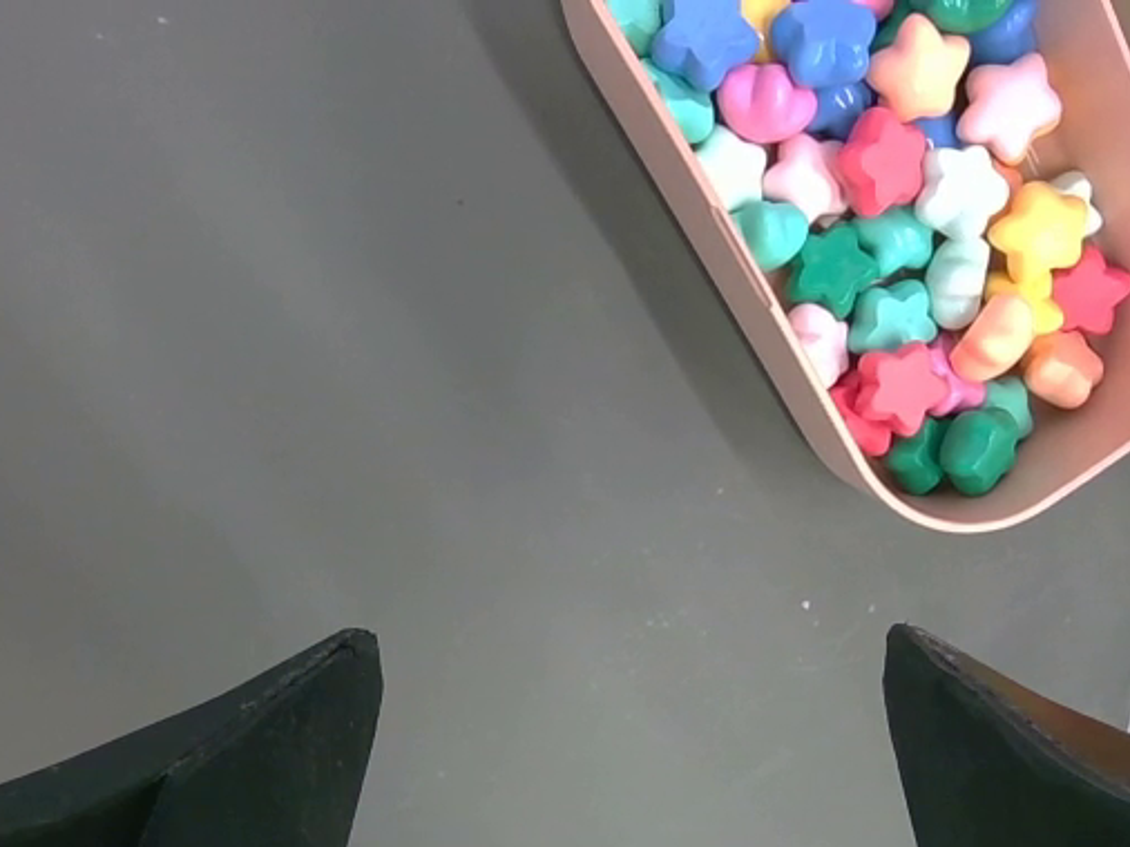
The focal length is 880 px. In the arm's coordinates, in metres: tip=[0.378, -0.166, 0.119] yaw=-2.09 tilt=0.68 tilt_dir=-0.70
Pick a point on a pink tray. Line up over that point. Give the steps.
Pink tray: pixel (1111, 135)
Spot straight below the gripper: (580, 535)
Error right in the picture ≈ 0.128 m
Error up in the picture ≈ 0.102 m
Picture right, in the arm's axes = (cos(yaw), sin(yaw)) = (cos(-2.09), sin(-2.09)) = (-0.496, -0.868)
Picture up, in the arm's axes = (-sin(yaw), cos(yaw)) = (0.868, -0.496)
Move = error right · picture right + error up · picture up = 0.128 · (-0.496, -0.868) + 0.102 · (0.868, -0.496) = (0.025, -0.162) m
Target = tip + move = (0.378, -0.166) + (0.025, -0.162) = (0.403, -0.328) m
Length of the move = √(0.025² + (-0.162)²) = 0.164 m
Lined up already (within 0.02 m)? 0.164 ≥ 0.02, so no
